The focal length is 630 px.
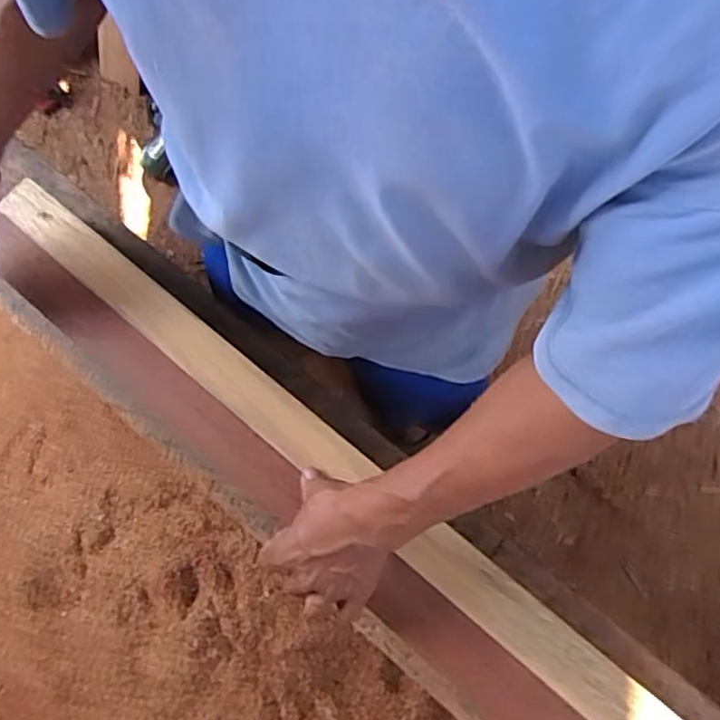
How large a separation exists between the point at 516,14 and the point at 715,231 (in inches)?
4.30

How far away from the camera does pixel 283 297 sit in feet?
1.844

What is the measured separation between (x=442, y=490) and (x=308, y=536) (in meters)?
0.128

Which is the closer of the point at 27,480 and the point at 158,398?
the point at 158,398

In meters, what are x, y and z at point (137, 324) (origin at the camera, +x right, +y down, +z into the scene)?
(-0.232, -0.037, 0.639)

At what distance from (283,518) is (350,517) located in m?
0.131

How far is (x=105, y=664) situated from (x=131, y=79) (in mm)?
1254

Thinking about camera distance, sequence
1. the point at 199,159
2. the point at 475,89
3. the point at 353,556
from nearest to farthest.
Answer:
the point at 475,89, the point at 199,159, the point at 353,556

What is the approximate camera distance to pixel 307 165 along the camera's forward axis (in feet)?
1.088

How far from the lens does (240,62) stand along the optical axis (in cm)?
28.0

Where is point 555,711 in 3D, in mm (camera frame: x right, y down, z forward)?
(164, 297, 578)

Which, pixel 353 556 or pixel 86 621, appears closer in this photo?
pixel 353 556

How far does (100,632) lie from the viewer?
742 millimetres

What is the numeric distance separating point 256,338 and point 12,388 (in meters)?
0.405

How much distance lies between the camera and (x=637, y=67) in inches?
7.61

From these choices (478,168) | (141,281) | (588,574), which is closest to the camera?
(478,168)

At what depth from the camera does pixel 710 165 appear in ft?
0.705

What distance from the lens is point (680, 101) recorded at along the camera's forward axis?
0.638ft

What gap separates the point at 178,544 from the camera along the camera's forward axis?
741mm

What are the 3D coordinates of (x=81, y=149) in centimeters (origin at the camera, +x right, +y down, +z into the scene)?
(-64.0, -48.2, 137.6)

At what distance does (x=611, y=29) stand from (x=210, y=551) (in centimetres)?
68.6

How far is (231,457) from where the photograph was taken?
2.103 feet
